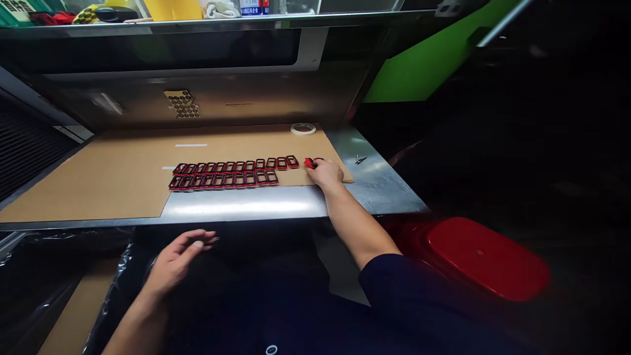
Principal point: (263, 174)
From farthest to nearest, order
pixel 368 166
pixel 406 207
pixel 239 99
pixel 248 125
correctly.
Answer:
1. pixel 248 125
2. pixel 239 99
3. pixel 368 166
4. pixel 406 207

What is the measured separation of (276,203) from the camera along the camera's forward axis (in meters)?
0.429

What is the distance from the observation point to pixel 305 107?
25.45 inches

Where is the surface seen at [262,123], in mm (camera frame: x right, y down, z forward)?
(-6, -299, 694)

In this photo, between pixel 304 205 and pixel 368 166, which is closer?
pixel 304 205

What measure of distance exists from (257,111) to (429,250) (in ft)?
3.174

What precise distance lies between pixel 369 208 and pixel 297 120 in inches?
21.00

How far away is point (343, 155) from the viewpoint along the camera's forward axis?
55.9cm

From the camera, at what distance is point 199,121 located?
2.194 feet

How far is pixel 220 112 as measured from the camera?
64.6 centimetres

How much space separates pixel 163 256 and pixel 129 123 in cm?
71.3

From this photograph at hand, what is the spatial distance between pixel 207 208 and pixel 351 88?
730mm

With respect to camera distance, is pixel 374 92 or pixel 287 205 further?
pixel 374 92

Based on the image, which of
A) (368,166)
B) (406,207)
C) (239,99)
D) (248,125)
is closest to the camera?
(406,207)

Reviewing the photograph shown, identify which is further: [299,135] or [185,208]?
[299,135]

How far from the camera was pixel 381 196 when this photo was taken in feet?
1.436

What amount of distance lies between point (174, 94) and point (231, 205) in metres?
0.570

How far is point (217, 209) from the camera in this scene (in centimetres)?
42.3

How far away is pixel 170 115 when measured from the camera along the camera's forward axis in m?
0.657

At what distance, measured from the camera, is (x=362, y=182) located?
47.8 cm

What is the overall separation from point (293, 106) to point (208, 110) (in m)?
0.352

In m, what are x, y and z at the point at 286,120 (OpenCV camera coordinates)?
(0.099, -0.316, 0.686)

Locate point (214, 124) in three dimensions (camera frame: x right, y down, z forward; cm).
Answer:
(-21.8, -29.0, 68.4)
